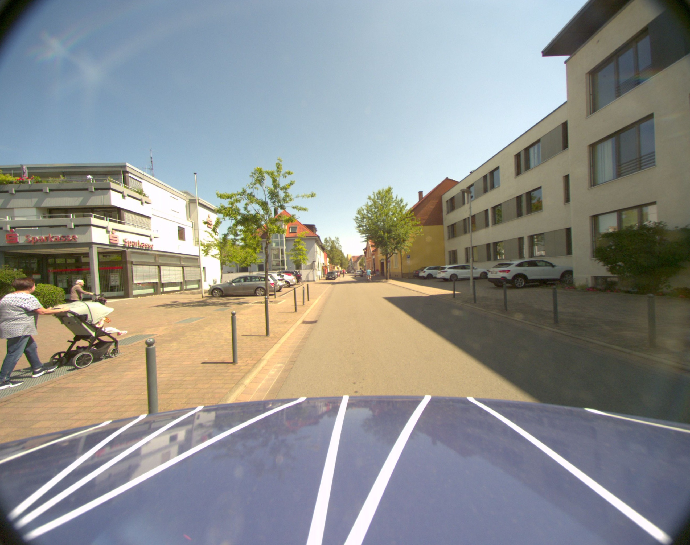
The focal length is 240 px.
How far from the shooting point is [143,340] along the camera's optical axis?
6351 millimetres

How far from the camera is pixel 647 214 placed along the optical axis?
9.50 m

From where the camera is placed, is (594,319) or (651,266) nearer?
(594,319)

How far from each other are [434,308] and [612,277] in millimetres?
6488

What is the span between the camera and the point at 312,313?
10.3m

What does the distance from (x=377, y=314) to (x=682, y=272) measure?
985cm

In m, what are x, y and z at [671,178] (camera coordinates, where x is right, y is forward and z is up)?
(11.25, 8.39, 3.33)

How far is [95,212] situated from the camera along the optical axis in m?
17.8

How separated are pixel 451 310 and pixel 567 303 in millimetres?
4125

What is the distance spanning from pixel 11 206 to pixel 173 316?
53.2 ft

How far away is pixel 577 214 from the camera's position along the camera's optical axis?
464 inches

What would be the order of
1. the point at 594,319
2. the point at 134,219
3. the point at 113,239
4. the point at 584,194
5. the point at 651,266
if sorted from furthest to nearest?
the point at 134,219 > the point at 113,239 > the point at 584,194 > the point at 651,266 > the point at 594,319

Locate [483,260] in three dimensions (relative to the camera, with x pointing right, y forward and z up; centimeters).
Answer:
(1374, 2423, 148)

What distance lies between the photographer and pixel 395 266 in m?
37.3

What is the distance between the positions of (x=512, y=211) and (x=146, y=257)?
28749 mm

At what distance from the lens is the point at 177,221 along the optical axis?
887 inches

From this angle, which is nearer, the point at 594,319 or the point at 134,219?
the point at 594,319

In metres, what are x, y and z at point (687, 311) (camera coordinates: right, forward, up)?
(9.17, 6.52, -0.98)

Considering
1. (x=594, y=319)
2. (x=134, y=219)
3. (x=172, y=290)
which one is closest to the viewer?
(x=594, y=319)

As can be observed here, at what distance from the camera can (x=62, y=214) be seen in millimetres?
16975

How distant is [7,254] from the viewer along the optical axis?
13998mm

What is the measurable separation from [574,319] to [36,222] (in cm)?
2784

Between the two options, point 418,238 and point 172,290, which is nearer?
point 172,290
